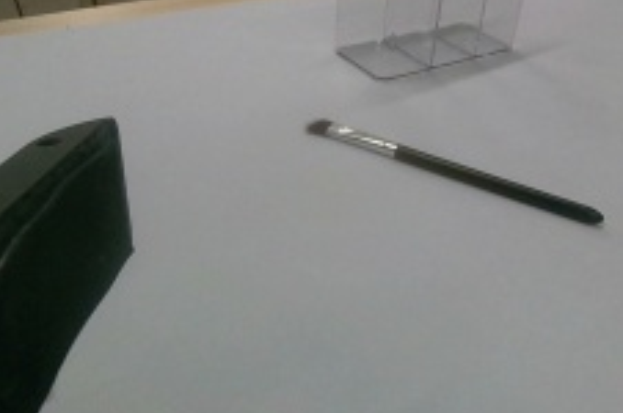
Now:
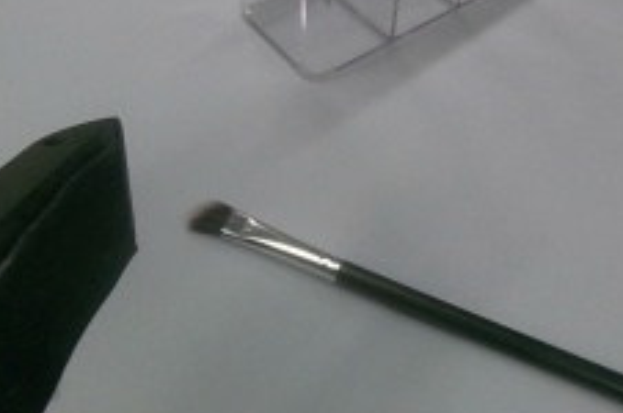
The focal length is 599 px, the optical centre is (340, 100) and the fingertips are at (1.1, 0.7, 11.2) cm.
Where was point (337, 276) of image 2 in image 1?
[395, 153]
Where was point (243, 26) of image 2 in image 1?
[335, 56]
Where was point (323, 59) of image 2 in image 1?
[388, 71]
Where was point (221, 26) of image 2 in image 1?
[318, 56]
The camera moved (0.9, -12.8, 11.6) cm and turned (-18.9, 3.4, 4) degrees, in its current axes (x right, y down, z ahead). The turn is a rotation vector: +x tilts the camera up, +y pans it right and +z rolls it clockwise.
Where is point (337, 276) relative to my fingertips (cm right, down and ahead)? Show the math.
Match in image 1: (395, 153)
Lens distortion: small
Corrected for the turn = (395, 153) rotated by (18.9, -3.4, -4) degrees = (357, -50)
Shift in y = -50 - 276 = -326 px
Pixels from centre = -50 - 100 = -150 px
Depth = (focal length * move down - pixels from centre * move ahead) / shift = (599 * (-12.8) - (-150) * 11.6) / (-326) = (-7667.2 - (-1740)) / (-326) = -5927.2 / (-326) = 18.2 cm
Right of the camera = (x - centre x) * depth / focal length = (337 - 340) * 18.2 / 599 = -0.1 cm
Down from the camera = (y - centre y) * depth / focal length = (276 - 100) * 18.2 / 599 = 5.3 cm
From the fingertips = (right, down, depth) - fingertips = (-0.1, 5.3, 18.2) - (1.1, 0.7, 11.2) = (-1.2, 4.6, 7.0) cm
Between the fingers? no
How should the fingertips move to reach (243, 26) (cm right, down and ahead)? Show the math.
Match in image 1: (335, 56)
Lens distortion: small
Corrected for the turn = (335, 56) rotated by (18.9, -3.4, -4) degrees = (286, -154)
Shift in y = -154 - 26 = -180 px
Pixels from centre = -154 - 100 = -254 px
Depth = (focal length * move down - pixels from centre * move ahead) / shift = (599 * (-12.8) - (-254) * 11.6) / (-180) = (-7667.2 - (-2946.4)) / (-180) = -4720.8 / (-180) = 26.2 cm
Right of the camera = (x - centre x) * depth / focal length = (243 - 340) * 26.2 / 599 = -4.2 cm
Down from the camera = (y - centre y) * depth / focal length = (26 - 100) * 26.2 / 599 = -3.2 cm
From the fingertips = (right, down, depth) - fingertips = (-4.2, -3.2, 26.2) - (1.1, 0.7, 11.2) = (-5.3, -3.9, 15.0) cm
Between the fingers? no
